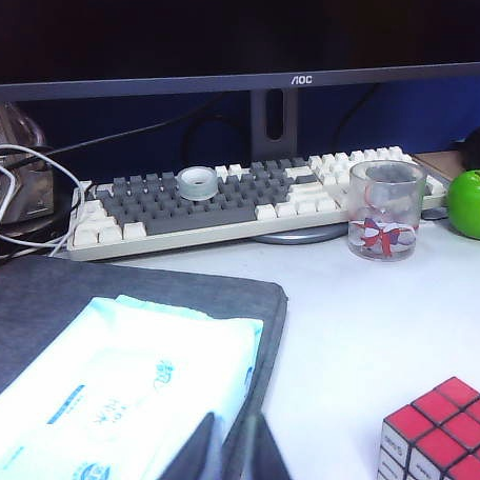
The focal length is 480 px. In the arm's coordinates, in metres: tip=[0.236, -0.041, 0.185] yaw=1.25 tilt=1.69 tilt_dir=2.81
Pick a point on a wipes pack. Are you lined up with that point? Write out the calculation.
Wipes pack: pixel (135, 397)
Spot straight below the gripper: below the image
Gap right in the image ≈ -0.070 m
Gap up in the image ≈ 0.120 m
Image right, in the arm's axes = (cos(yaw), sin(yaw)) = (cos(1.25), sin(1.25)) = (0.315, 0.949)
Image up, in the arm's axes = (-sin(yaw), cos(yaw)) = (-0.949, 0.315)
Move = gap right × image right + gap up × image up = -0.070 × (0.315, 0.949) + 0.120 × (-0.949, 0.315) = (-0.136, -0.029) m
New position = tip + move = (0.236, -0.041) + (-0.136, -0.029) = (0.100, -0.070) m
Distance to move = √((-0.136)² + (-0.029)²) = 0.139 m
Lined up (within 0.02 m)? 0.139 ≥ 0.02, so no
